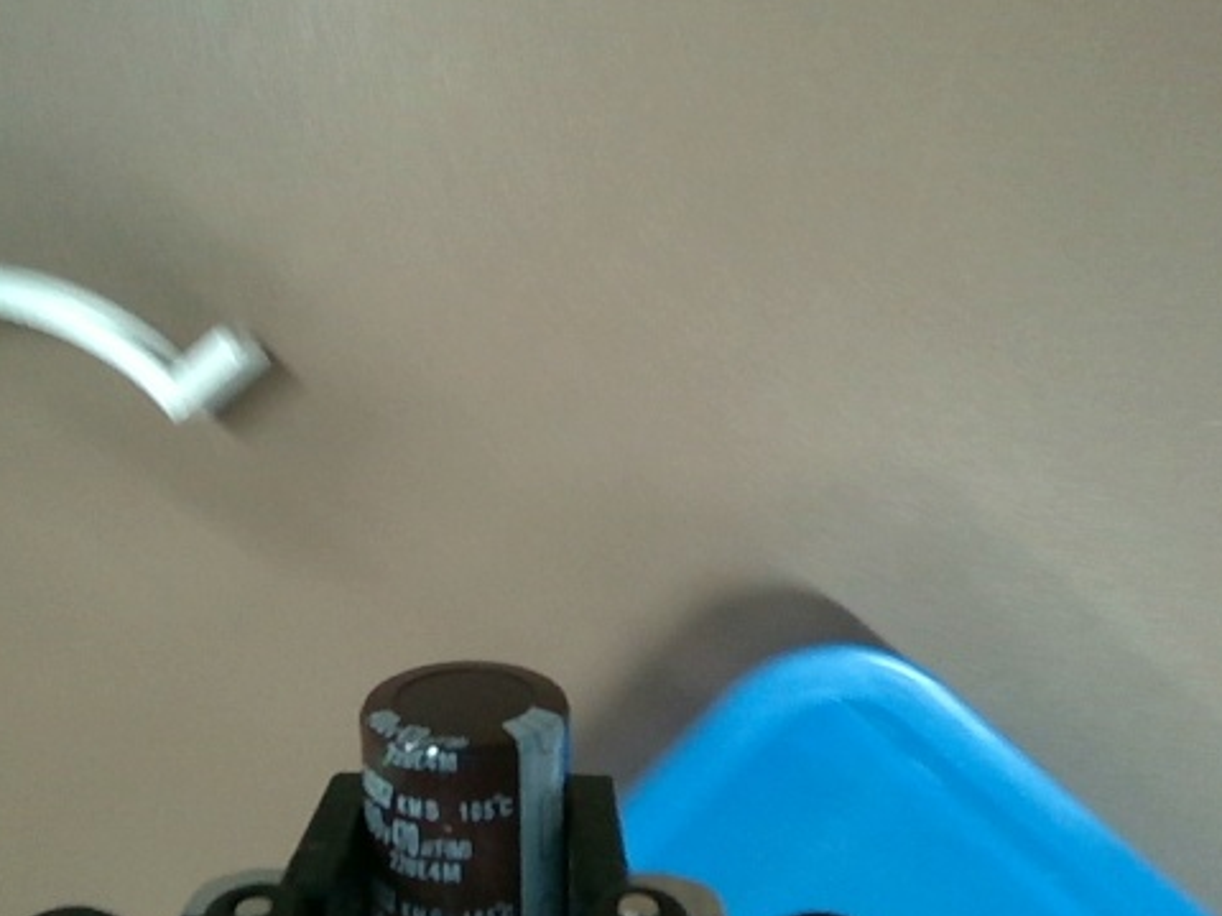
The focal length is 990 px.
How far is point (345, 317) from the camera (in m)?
0.269
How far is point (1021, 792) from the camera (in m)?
0.259
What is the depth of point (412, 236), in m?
0.265
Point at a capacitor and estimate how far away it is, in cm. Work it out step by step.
Position in the image: (465, 850)
Opposite edges: (376, 852), (565, 852)
Apparent size = 565 - 376 = 189 px
Real size ~ 2.6 cm
Depth = focal length * real size / apparent size = 990 * 2.6 / 189 = 13.6 cm
